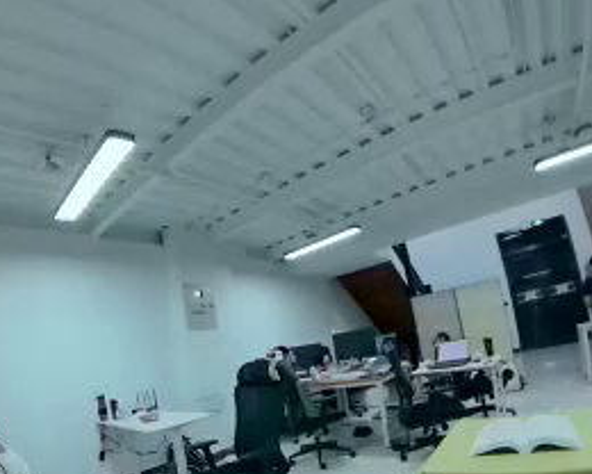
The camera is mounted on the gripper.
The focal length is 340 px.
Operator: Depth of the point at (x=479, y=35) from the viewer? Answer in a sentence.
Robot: That's 2.26m.
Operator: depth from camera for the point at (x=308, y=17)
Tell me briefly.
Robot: Looks like 1.96m.
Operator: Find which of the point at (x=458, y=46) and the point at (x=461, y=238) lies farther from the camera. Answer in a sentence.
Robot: I think the point at (x=461, y=238).
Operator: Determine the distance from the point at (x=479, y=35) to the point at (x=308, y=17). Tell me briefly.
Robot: About 1.23m.
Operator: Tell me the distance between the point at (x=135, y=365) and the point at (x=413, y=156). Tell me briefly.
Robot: Looks like 3.82m.
